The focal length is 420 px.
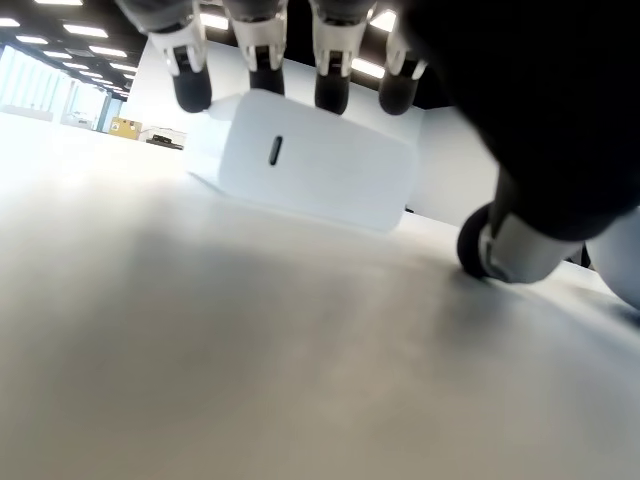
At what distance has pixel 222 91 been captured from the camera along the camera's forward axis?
6613mm

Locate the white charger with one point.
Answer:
(309, 165)
